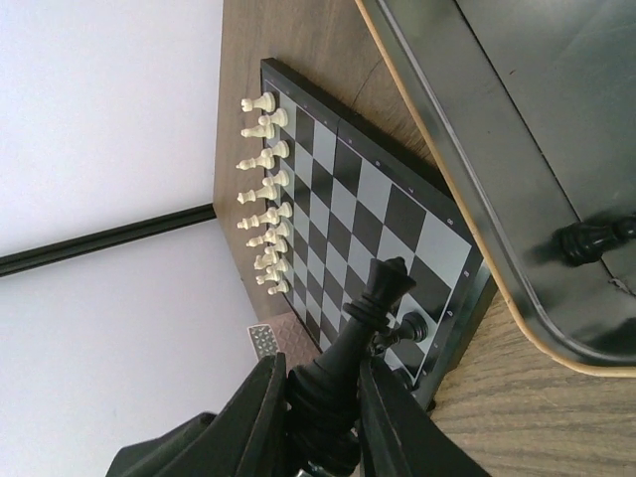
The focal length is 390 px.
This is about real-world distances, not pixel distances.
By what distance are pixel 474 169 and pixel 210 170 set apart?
717mm

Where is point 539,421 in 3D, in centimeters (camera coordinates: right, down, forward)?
(11.9, 9.8, 20.5)

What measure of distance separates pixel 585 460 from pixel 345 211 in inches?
7.83

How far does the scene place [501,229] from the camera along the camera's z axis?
0.438 feet

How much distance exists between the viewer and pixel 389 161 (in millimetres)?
229

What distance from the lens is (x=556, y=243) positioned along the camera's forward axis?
5.54 inches

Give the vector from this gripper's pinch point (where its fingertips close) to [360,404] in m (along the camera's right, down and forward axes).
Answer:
(0.008, 0.003, -0.009)

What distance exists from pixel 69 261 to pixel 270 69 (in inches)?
27.25

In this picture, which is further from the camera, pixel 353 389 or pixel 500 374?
pixel 500 374

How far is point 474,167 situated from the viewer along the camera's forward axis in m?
0.138

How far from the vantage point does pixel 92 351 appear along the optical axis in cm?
74.5

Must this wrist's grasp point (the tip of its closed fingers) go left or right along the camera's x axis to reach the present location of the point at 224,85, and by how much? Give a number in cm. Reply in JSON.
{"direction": "left", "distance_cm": 12.9}

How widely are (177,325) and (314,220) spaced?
57.3cm

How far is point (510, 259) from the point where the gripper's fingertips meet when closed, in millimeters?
78

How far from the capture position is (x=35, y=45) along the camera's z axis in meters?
0.429

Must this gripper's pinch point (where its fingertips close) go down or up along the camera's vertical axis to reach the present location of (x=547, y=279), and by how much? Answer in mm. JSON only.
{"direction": "up", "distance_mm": 20}

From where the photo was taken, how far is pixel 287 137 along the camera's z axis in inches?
13.68

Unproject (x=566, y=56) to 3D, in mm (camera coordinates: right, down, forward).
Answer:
(91, -66, 139)

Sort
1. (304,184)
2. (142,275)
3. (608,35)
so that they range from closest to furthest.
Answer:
1. (608,35)
2. (304,184)
3. (142,275)

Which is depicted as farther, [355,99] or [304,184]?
[304,184]

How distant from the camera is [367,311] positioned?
88 mm

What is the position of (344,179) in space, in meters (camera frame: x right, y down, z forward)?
(0.020, -0.043, 0.280)

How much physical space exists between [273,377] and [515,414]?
0.200 m

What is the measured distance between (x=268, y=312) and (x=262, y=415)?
62.3cm

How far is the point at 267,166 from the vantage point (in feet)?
1.304

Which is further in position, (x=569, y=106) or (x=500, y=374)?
(x=500, y=374)

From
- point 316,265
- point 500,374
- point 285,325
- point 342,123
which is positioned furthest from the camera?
point 285,325
